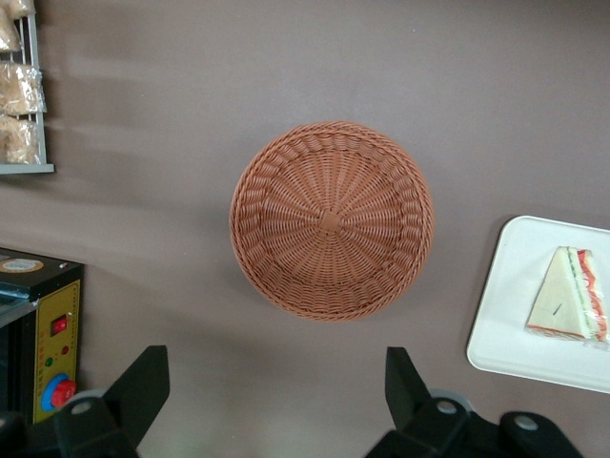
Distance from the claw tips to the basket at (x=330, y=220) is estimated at 417 mm.
